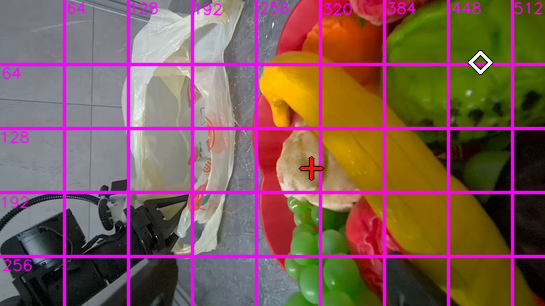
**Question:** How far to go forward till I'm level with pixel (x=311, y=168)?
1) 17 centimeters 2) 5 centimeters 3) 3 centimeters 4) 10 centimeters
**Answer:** 2)

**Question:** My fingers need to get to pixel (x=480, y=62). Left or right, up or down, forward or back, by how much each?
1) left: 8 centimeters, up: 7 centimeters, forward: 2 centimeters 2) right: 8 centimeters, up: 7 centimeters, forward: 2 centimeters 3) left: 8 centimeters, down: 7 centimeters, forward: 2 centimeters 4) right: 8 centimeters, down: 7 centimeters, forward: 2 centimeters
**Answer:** 2)

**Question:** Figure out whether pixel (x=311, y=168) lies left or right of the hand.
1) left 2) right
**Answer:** 2)

